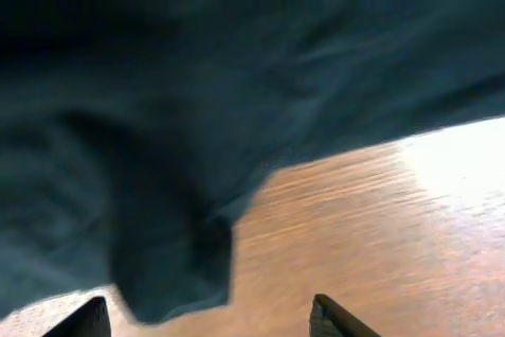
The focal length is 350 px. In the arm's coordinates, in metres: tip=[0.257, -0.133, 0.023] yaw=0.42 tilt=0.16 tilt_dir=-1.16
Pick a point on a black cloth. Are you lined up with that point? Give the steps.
Black cloth: pixel (175, 278)
Where the gripper would land: (211, 232)
Offset right in the image ~ -0.014 m
Offset up in the image ~ -0.021 m
Image right, in the arm's axes = (cos(yaw), sin(yaw)) = (cos(0.42), sin(0.42)) = (0.913, 0.408)
Image up, in the arm's axes = (-sin(yaw), cos(yaw)) = (-0.408, 0.913)
Move = offset right * image right + offset up * image up = -0.014 * (0.913, 0.408) + (-0.021) * (-0.408, 0.913) = (-0.004, -0.025) m
New position = tip + move = (0.257, -0.133) + (-0.004, -0.025) = (0.253, -0.158) m
Distance to move = sqrt((-0.004)**2 + (-0.025)**2) = 0.025 m
Lined up (within 0.02 m)? 0.025 >= 0.02, so no
